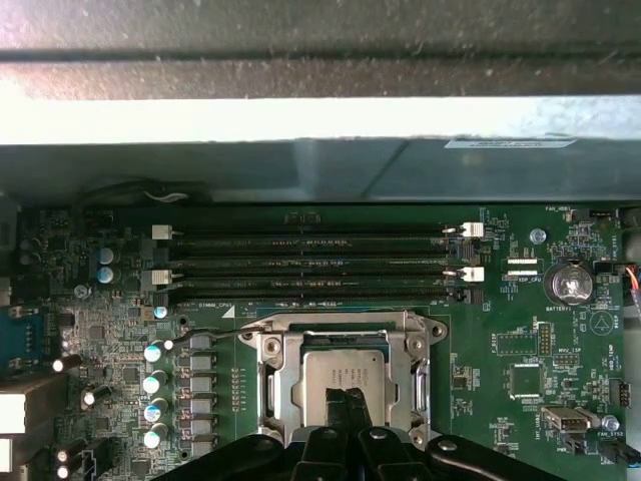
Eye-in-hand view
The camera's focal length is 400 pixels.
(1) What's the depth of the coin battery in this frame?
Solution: about 19.3 centimeters
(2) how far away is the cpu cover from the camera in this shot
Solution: about 18.8 centimeters
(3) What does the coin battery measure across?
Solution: about 2.3 centimeters
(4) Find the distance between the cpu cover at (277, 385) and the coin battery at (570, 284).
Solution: about 15.1 centimeters
